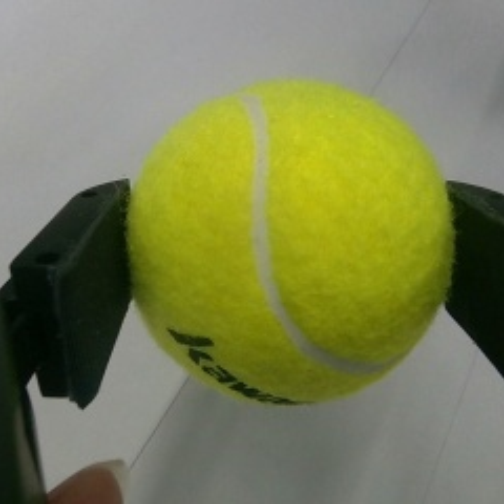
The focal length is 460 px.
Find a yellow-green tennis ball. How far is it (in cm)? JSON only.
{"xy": [290, 234], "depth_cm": 8.0}
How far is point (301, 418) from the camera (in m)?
0.164
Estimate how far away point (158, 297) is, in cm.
9.3
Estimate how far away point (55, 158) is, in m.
0.197
